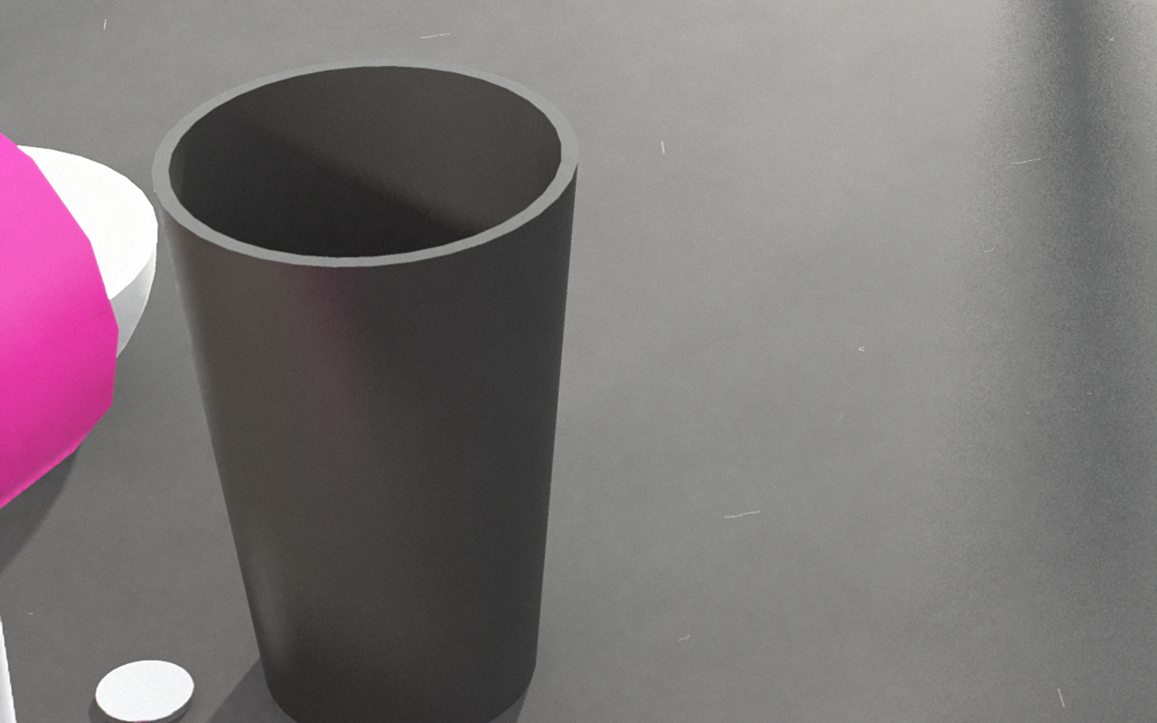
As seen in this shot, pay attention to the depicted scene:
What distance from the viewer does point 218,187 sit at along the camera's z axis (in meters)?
0.636

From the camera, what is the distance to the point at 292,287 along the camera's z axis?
58.7cm

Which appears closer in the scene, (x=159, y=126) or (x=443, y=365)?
(x=443, y=365)

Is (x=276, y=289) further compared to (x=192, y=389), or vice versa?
(x=192, y=389)

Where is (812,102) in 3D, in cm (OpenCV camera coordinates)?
(5.9, -6.5, 86.5)

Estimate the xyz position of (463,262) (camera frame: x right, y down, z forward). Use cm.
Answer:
(-2.0, -1.7, 58.7)

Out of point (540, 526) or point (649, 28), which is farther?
point (649, 28)

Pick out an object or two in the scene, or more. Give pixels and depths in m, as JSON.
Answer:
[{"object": "coin", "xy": [145, 693], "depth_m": 0.665}]

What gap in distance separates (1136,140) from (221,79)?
23.4cm

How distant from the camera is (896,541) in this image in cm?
70.4

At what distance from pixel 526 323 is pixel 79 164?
0.649 ft

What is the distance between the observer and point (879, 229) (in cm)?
81.1

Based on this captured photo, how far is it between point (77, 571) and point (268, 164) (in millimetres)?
109

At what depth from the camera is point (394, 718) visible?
0.648 m

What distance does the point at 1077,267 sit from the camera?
794mm

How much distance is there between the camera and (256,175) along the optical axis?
644 millimetres

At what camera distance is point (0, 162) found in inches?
18.00

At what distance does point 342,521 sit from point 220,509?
0.108 metres
